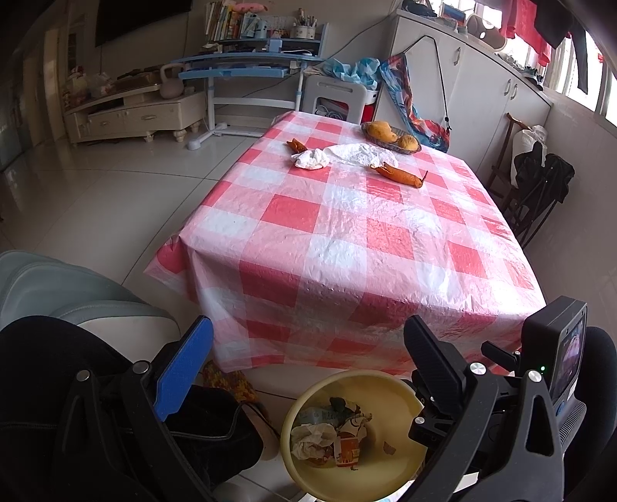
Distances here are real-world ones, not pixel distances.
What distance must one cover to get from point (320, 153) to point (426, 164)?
25.8 cm

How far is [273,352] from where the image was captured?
0.345 meters

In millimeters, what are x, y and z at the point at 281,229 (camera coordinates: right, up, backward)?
(-25, 21, -230)

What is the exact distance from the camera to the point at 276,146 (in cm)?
36.5

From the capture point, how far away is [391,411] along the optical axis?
0.329m

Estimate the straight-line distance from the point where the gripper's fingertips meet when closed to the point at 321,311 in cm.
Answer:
9.7

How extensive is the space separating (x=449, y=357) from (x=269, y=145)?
1.243 ft

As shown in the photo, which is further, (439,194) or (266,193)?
(439,194)

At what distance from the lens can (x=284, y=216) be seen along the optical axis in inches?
9.65

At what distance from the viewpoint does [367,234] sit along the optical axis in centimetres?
24.6

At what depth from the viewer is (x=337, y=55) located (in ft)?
3.485

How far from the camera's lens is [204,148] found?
1221mm

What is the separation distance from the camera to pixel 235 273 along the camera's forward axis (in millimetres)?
209

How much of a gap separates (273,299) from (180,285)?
4.73 inches

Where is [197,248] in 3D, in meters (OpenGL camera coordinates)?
(-0.101, 0.002, -0.203)

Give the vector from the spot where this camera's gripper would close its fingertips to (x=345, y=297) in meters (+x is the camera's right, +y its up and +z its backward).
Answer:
(0.033, -0.005, -0.071)

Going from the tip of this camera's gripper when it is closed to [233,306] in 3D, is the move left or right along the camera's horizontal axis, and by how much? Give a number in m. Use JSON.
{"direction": "left", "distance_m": 0.083}

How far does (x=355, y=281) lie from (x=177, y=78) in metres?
1.578

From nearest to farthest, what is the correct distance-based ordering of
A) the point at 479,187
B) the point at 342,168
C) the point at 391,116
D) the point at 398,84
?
1. the point at 342,168
2. the point at 479,187
3. the point at 398,84
4. the point at 391,116

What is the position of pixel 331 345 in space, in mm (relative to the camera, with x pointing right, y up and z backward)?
(32, -122, -291)

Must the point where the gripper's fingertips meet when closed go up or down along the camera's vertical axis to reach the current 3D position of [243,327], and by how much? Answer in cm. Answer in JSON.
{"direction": "down", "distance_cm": 6.4}

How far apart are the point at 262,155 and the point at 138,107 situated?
59.25 inches

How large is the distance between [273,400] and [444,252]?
1.514 feet

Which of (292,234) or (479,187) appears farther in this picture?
(479,187)

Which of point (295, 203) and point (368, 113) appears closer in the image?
point (295, 203)

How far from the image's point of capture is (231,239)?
8.23 inches

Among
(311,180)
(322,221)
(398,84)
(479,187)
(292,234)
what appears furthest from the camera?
(398,84)
